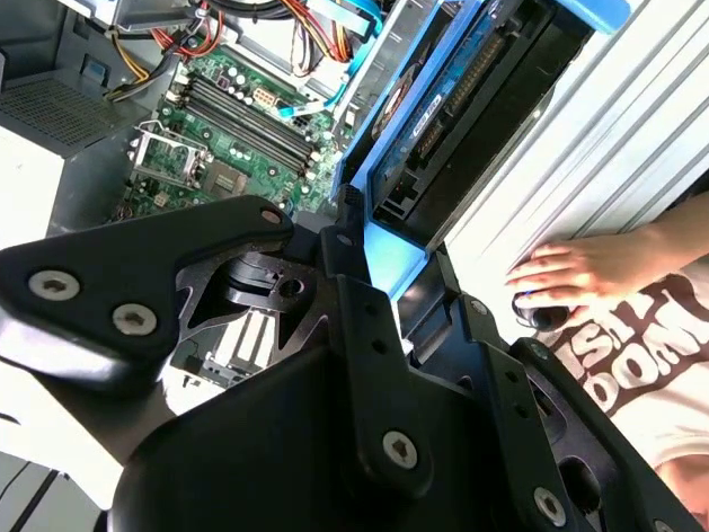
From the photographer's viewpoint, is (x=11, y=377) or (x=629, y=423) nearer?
(x=11, y=377)

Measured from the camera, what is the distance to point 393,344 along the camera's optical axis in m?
0.09

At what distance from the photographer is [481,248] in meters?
0.52

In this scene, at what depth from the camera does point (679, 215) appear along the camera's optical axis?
19.52 inches

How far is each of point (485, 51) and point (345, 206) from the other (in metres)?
0.06

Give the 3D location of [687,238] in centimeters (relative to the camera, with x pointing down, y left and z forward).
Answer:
(-3.0, -36.2, 48.0)

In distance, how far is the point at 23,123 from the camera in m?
0.33

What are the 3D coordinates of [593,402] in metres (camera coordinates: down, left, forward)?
(0.034, -0.059, 0.109)

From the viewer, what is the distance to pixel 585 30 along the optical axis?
0.11 meters

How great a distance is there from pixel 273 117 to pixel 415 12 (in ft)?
0.65

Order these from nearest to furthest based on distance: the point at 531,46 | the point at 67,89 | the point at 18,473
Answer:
the point at 531,46, the point at 67,89, the point at 18,473

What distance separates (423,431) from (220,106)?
0.42 meters

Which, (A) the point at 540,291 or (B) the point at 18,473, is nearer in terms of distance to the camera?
(A) the point at 540,291

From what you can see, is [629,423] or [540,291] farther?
[629,423]

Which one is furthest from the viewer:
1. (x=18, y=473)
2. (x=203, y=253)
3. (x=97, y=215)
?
(x=18, y=473)

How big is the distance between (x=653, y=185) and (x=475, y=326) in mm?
472

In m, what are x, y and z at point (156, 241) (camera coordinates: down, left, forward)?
(-0.005, 0.037, 0.083)

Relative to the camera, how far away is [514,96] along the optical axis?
122 mm

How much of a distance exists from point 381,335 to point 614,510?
0.06 metres

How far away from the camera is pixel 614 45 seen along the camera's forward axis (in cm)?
41.0

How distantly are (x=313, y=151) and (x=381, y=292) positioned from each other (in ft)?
1.22

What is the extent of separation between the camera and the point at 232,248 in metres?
0.09

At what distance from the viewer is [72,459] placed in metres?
0.07
